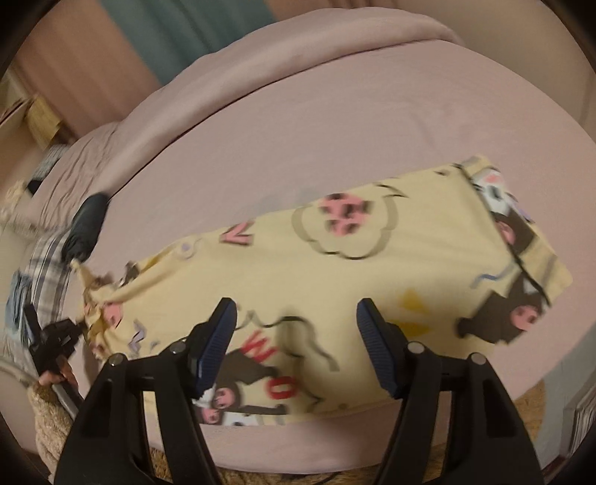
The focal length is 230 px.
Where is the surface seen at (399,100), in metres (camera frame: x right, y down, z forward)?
(0.142, -0.206, 0.258)

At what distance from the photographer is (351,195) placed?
0.673ft

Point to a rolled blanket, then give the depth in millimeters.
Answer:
(260, 74), 429 millimeters

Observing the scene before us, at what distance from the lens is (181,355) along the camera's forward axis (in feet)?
0.225

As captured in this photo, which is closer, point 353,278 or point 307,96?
point 353,278

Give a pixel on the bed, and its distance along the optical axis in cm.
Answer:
(335, 123), 27.8 cm

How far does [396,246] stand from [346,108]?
0.229 m

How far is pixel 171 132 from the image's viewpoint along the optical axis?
495 mm

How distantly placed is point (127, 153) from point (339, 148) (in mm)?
660

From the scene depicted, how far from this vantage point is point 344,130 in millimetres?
264

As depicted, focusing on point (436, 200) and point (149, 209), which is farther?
point (149, 209)

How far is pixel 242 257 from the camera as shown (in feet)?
0.693

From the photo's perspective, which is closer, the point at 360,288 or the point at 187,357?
the point at 187,357

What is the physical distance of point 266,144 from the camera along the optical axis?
1.027 ft

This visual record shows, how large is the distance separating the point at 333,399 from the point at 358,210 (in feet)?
0.510

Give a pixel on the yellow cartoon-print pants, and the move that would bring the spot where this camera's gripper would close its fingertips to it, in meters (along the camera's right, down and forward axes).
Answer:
[335,268], offset (0.027, -0.017, 0.051)

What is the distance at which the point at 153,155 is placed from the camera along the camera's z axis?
0.536 m

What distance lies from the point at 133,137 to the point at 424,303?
0.906 m

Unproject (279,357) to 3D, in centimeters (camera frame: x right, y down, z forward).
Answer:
(-1.6, 8.6, 15.8)

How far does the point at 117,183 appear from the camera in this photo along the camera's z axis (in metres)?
0.557
